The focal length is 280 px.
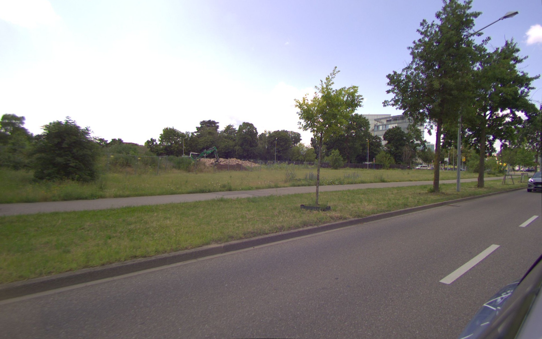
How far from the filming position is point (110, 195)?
1109cm

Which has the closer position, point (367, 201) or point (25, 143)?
point (367, 201)

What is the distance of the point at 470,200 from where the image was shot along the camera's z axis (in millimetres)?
13567

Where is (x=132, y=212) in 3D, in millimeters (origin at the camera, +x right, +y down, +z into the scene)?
(-3748, 1245, 7806)

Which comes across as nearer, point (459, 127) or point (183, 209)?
point (183, 209)

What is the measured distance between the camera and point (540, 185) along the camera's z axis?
20.5 meters

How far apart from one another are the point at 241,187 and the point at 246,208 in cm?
662

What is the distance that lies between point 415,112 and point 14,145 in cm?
3200

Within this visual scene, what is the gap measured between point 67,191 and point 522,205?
18.4 meters

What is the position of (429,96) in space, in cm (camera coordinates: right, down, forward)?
(919, -382, 1590)

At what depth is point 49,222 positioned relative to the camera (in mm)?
6311

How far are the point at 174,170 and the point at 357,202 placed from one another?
1183 inches

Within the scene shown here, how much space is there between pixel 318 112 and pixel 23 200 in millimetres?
10209

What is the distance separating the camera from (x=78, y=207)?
876 centimetres

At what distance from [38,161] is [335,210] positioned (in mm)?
14475

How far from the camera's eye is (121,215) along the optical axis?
743 cm

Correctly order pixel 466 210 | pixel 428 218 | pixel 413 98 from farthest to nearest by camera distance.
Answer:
pixel 413 98
pixel 466 210
pixel 428 218

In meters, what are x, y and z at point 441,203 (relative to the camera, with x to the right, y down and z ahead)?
(7.36, 1.50, 11.81)

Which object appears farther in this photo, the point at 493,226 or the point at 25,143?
the point at 25,143

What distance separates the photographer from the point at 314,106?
354 inches

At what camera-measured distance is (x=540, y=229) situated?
22.9 feet

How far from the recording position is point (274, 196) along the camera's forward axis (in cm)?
1214

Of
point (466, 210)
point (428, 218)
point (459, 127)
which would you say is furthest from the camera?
point (459, 127)
